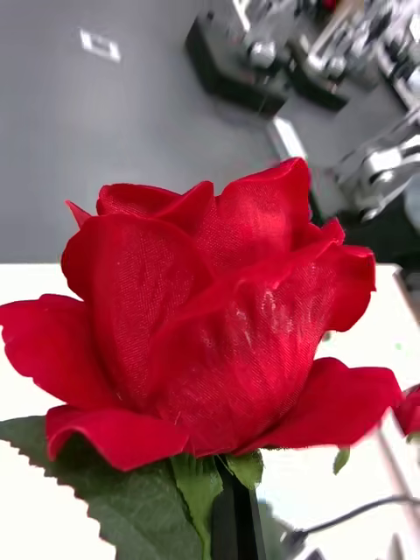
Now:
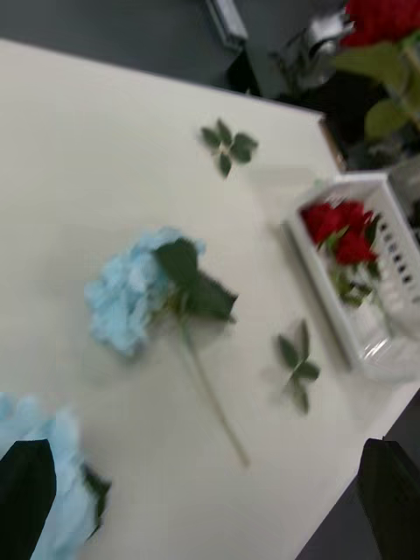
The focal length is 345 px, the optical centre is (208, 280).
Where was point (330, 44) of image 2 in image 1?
[389, 174]
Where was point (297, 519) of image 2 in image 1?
out of view
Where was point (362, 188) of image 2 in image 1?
out of view
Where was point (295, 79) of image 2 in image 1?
[353, 198]
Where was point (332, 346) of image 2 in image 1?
out of view
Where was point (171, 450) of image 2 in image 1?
out of view
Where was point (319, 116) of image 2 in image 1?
[392, 269]
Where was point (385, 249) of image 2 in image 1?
out of view
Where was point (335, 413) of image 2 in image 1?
out of view
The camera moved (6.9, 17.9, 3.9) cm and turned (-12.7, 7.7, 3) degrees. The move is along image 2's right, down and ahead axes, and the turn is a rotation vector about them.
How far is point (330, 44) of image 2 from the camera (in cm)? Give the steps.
Same point in image 1: (389, 174)
Lens distortion: too large to triangulate
Depth by eye ≈ 168.0 cm
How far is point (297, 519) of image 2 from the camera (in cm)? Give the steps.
Same point in image 1: out of view, so can't triangulate
Depth by eye ≈ 44.8 cm
